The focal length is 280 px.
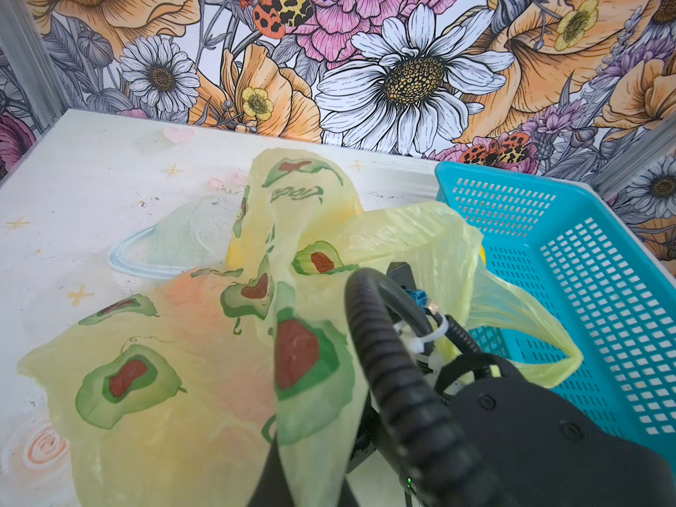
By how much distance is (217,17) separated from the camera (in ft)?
1.339

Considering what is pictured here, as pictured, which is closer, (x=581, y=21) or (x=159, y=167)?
(x=159, y=167)

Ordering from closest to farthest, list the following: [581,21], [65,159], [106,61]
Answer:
[65,159] < [106,61] < [581,21]

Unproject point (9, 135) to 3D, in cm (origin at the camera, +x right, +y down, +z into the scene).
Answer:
(-51.3, -17.2, 37.9)

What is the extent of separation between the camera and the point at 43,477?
205 millimetres

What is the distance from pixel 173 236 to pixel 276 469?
360 mm

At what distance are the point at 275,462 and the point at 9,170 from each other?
0.615 meters

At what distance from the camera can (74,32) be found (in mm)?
386

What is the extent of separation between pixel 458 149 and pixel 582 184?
12.81 inches

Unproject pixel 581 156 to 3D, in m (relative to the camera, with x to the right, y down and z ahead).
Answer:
(0.551, -0.209, 0.723)

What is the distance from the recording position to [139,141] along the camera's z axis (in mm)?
436

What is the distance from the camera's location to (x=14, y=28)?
35.1 cm

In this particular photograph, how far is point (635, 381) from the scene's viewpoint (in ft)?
1.308

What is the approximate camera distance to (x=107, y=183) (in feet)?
1.225

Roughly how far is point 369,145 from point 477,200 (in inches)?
9.86

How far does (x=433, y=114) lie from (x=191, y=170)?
468mm

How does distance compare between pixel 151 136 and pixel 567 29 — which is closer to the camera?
pixel 151 136

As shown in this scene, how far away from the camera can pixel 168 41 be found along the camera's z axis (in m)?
0.420

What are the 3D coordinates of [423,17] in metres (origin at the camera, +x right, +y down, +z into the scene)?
(0.132, -0.347, 0.456)

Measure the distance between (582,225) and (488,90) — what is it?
27.4cm

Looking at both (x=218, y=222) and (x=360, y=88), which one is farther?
(x=360, y=88)

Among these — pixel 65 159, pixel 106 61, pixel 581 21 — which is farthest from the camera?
pixel 581 21

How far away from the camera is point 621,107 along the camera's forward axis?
0.635 meters
